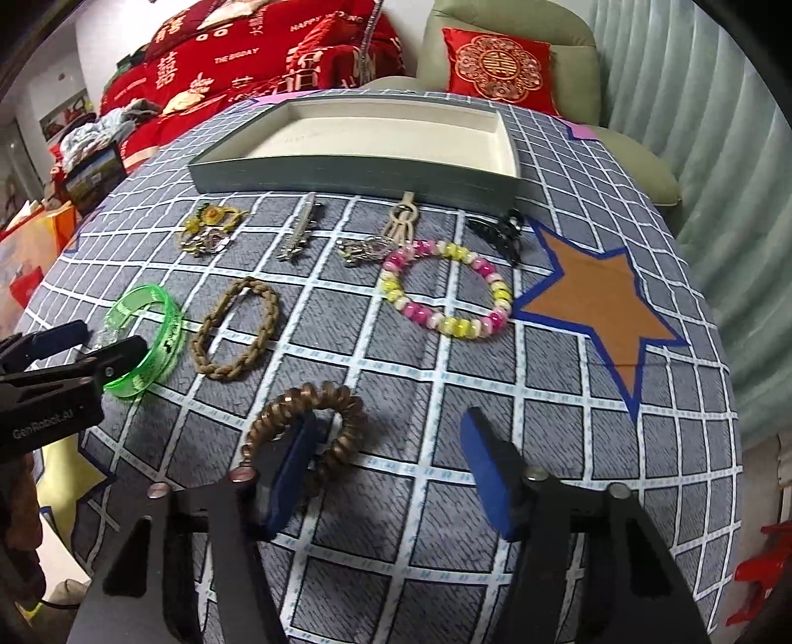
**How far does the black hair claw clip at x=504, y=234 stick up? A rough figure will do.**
It stands 19 mm high.

